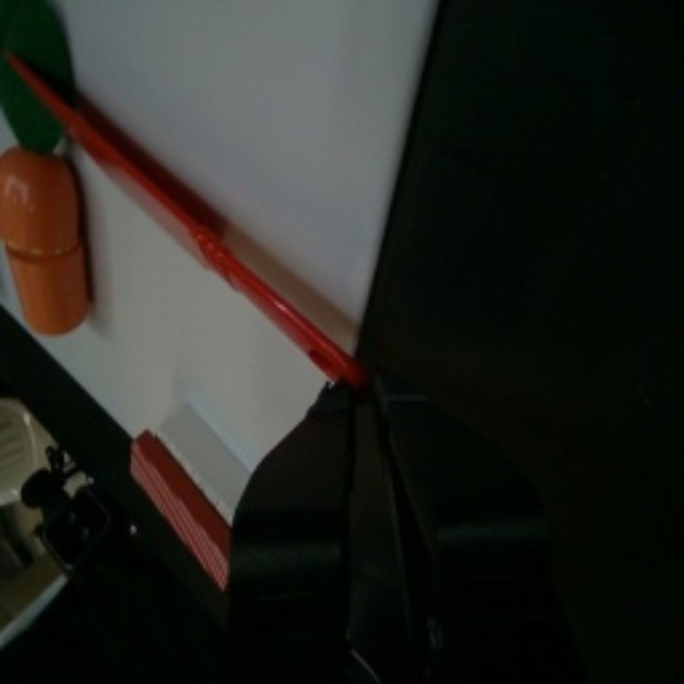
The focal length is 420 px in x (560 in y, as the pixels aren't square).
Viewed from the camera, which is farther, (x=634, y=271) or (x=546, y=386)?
(x=546, y=386)

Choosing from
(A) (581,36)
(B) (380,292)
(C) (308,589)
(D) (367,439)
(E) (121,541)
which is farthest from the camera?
(E) (121,541)

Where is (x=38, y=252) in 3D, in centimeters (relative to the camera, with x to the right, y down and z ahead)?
(-15.2, -3.3, 20.6)

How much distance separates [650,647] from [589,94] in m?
0.126

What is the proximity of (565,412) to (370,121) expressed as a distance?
0.284ft

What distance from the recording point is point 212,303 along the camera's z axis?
7.57 inches

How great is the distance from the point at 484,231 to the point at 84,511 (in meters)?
0.362

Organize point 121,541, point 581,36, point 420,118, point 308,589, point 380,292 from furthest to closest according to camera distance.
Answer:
point 121,541
point 380,292
point 420,118
point 581,36
point 308,589

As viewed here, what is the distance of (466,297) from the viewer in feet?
0.418

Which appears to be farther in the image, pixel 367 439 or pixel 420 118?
pixel 367 439

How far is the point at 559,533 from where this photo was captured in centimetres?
13.4

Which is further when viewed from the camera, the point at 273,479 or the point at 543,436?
the point at 543,436

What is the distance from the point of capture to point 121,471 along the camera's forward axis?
31.2cm

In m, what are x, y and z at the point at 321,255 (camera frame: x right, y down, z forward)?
(-0.008, -0.023, 0.151)

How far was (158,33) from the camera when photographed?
0.161 metres

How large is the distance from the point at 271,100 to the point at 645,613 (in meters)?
0.171

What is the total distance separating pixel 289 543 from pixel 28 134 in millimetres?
208

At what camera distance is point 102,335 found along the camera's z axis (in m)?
0.260

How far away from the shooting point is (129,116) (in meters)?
0.184

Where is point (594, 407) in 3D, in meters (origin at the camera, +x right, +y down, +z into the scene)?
(0.070, 0.014, 0.117)

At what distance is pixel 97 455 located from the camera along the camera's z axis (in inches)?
12.87

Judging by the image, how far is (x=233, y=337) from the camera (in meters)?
0.192
